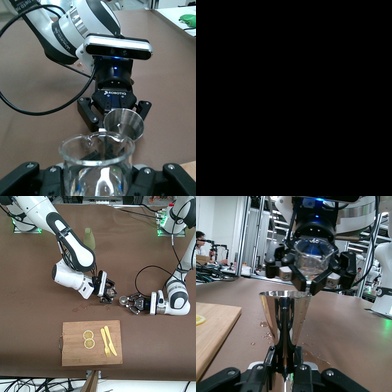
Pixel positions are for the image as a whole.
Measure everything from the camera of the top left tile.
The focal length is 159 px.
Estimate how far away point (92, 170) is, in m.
0.110
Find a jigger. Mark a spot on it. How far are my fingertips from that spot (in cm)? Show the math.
Where the fingertips would meet: at (104, 156), depth ≈ 16.4 cm
Jigger: at (123, 123), depth ≈ 22.5 cm
Ahead = object depth - fingertip depth = 22.5 - 16.4 = 6.1 cm
Right of the fingertips ≈ 2.3 cm
Down from the fingertips ≈ -2.4 cm
Distance = sqrt(ahead^2 + right^2 + down^2) = sqrt(6.1^2 + 2.3^2 + (-2.4)^2) = 6.9 cm
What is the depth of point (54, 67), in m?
0.543
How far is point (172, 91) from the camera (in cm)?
42.7
